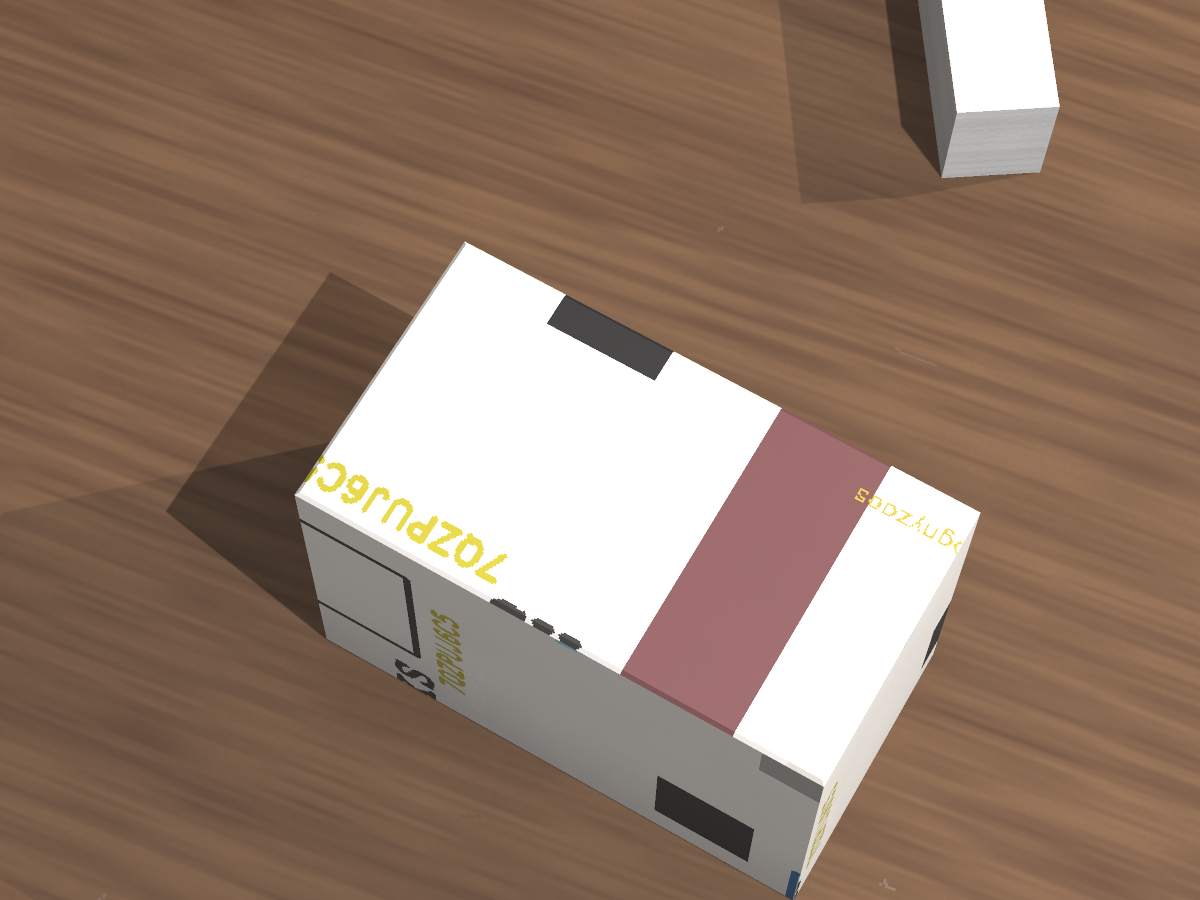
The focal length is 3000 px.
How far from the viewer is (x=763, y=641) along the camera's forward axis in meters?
0.56

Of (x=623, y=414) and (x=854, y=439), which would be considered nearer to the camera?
(x=623, y=414)

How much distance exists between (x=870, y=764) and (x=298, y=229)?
0.18 m

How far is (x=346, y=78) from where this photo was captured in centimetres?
70.3

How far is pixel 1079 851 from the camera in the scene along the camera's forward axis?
631 mm

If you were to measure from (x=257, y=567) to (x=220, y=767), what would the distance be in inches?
1.80

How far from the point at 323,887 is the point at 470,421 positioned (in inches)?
4.46

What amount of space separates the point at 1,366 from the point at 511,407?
0.15 meters

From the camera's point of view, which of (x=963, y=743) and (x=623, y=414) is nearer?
(x=623, y=414)

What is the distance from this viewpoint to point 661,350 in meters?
0.58

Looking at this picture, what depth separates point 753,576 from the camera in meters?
0.56

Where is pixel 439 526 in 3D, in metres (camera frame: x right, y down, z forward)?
(-0.030, 0.015, 0.569)

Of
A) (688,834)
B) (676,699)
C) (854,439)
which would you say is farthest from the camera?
(854,439)

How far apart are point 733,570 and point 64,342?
188 millimetres

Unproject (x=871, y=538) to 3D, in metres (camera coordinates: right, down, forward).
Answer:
(0.052, 0.017, 0.568)

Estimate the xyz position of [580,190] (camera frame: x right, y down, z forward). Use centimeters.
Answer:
(-0.4, -6.0, 69.1)

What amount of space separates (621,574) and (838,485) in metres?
0.04

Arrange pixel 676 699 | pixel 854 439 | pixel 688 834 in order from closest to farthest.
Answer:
pixel 676 699
pixel 688 834
pixel 854 439

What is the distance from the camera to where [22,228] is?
2.252ft

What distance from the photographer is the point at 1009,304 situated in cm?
68.1

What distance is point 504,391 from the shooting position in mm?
580

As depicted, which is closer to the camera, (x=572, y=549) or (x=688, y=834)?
(x=572, y=549)

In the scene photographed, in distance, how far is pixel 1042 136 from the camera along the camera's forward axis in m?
0.68
